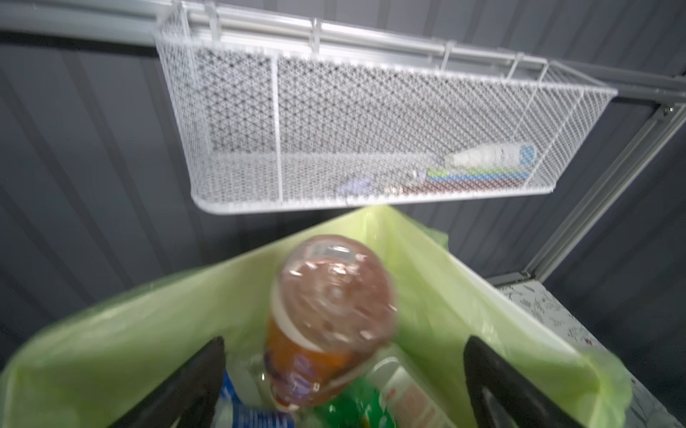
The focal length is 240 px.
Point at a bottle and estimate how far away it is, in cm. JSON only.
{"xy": [494, 155], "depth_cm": 28.0}
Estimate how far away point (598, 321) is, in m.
0.581
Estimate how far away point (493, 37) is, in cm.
29.2
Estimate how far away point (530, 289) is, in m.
0.627
